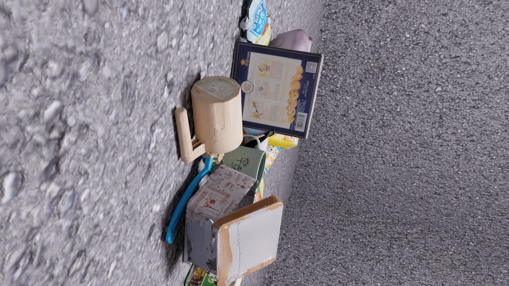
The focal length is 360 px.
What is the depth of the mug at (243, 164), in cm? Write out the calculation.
Opposite edges: (211, 166), (260, 182)
True span ≈ 11.0 cm
Apparent span = √((260 - 211)² + (182 - 166)²) = 52 px
Depth = focal length × true span / apparent span = 360 × 11.0 / 52 = 76.2 cm
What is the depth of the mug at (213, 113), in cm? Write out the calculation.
Opposite edges: (215, 75), (215, 155)
True span ≈ 13.0 cm
Apparent span = 155 - 75 = 80 px
Depth = focal length × true span / apparent span = 360 × 13.0 / 80 = 58.5 cm
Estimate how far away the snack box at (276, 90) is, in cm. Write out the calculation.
Opposite edges: (230, 77), (317, 90)
True span ≈ 18.7 cm
Apparent span = √((317 - 230)² + (90 - 77)²) = 88 px
Depth = focal length × true span / apparent span = 360 × 18.7 / 88 = 76.5 cm
